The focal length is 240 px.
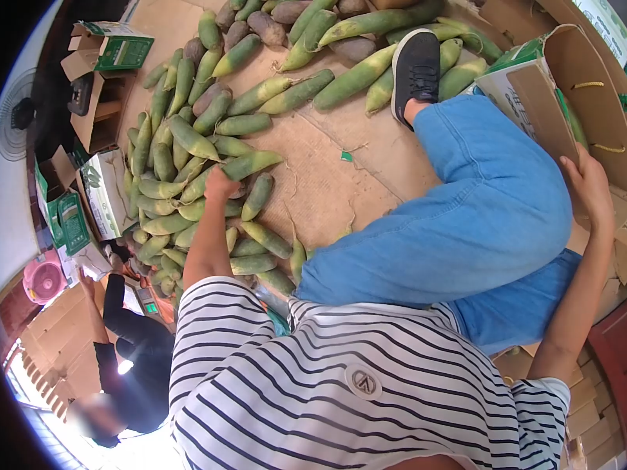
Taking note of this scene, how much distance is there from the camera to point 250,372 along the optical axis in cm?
15.7

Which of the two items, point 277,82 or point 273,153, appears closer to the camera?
point 277,82

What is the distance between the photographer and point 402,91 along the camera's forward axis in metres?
0.42

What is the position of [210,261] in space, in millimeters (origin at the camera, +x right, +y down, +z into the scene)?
(-154, 39, 334)

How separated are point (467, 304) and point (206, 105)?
79.9 centimetres

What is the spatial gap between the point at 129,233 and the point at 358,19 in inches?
48.67

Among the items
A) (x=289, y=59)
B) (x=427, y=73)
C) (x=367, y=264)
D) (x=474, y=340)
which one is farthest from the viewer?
(x=289, y=59)

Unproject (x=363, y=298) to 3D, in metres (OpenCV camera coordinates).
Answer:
(0.065, 0.085, 0.310)

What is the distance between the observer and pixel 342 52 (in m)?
0.44

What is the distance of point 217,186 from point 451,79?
1.921 feet

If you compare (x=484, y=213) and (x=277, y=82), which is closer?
(x=484, y=213)

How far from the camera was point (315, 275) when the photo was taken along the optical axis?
1.239ft

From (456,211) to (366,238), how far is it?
0.13m

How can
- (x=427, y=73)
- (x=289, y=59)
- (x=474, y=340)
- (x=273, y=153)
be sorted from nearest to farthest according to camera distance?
(x=474, y=340)
(x=427, y=73)
(x=289, y=59)
(x=273, y=153)

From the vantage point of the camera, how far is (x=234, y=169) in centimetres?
59.9

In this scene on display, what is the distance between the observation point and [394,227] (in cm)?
28.3

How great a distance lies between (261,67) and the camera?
21.52 inches

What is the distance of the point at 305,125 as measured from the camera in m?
0.59

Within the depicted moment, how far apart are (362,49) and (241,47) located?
322 millimetres

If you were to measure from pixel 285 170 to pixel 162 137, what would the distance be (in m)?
0.41

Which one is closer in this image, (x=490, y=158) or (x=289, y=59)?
(x=490, y=158)

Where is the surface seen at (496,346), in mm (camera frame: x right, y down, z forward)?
(314, 203, 300)

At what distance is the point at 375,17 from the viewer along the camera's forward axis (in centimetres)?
34.7
